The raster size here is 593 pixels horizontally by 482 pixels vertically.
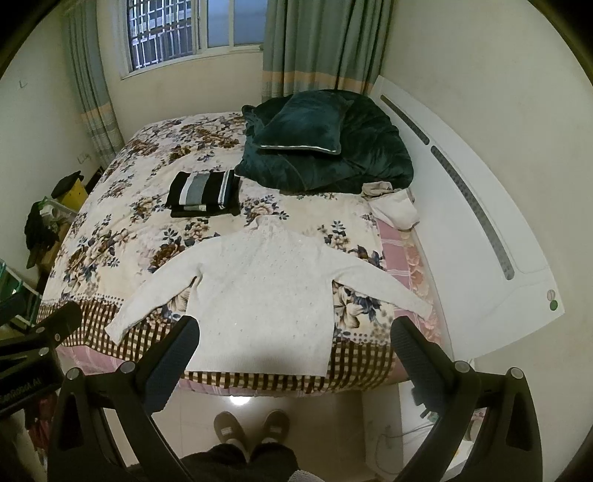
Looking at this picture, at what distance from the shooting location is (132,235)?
795 millimetres

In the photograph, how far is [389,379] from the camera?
2.000 ft

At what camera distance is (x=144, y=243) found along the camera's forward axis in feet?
2.56

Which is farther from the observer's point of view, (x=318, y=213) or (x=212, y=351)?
(x=318, y=213)

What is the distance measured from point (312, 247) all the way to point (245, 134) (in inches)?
34.26

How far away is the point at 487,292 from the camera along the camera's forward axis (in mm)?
528

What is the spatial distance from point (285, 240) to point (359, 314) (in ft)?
1.21

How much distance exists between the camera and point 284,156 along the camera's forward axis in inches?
38.34

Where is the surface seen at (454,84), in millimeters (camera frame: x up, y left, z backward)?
(707, -686, -613)

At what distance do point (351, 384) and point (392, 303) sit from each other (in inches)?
11.95

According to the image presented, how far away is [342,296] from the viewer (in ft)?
2.42

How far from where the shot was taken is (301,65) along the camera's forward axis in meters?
1.42

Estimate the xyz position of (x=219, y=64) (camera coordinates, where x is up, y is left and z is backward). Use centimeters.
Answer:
(149.8, 61.0, -136.0)

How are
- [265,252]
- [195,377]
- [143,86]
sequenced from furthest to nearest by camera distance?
[143,86]
[265,252]
[195,377]

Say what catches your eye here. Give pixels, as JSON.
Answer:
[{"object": "green light", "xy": [553, 305]}]

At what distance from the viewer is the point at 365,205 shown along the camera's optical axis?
1.02 m

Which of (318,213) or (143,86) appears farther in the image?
(143,86)

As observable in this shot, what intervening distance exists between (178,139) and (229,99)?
700 millimetres
